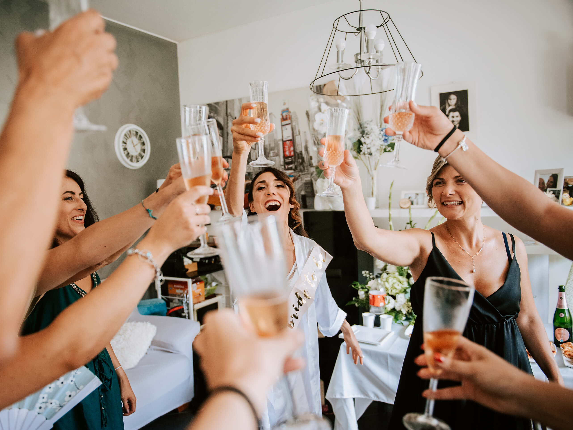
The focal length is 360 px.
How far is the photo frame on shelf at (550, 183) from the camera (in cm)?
276.0
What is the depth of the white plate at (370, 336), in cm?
241.8
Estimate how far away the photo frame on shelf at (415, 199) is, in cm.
325.6
